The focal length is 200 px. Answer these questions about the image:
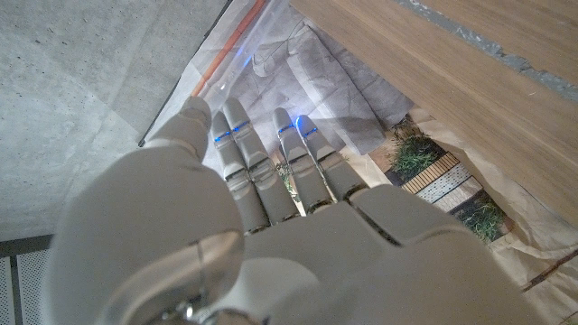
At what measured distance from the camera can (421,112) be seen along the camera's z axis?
46.2cm

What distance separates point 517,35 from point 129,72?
1053 millimetres

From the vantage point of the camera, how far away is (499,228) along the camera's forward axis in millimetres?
380

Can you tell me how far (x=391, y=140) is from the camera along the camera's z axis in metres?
0.471

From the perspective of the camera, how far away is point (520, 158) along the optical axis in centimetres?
31.5

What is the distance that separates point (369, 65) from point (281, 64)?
0.907 ft

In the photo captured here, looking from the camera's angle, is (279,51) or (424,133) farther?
(279,51)

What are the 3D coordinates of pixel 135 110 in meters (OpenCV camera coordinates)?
(-0.673, -0.234, 0.910)

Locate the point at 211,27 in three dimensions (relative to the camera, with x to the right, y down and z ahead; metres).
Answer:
(-0.305, -0.539, 0.849)

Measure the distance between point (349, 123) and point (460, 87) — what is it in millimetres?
262

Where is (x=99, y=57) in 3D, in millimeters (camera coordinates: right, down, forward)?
(-649, -355, 712)

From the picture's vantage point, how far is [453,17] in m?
0.220

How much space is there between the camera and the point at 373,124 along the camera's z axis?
0.509 metres

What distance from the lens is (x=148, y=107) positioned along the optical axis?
937 mm

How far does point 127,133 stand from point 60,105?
0.242 m

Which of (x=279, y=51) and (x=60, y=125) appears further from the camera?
(x=60, y=125)

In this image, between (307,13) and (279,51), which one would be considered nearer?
(307,13)

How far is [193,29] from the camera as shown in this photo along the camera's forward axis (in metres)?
0.822

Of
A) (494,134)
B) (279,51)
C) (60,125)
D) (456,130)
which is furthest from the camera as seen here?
(60,125)

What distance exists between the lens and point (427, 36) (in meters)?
0.272

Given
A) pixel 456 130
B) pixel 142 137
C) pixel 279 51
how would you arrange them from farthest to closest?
1. pixel 142 137
2. pixel 279 51
3. pixel 456 130

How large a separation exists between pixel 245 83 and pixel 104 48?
0.500 m

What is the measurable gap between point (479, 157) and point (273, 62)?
587 mm
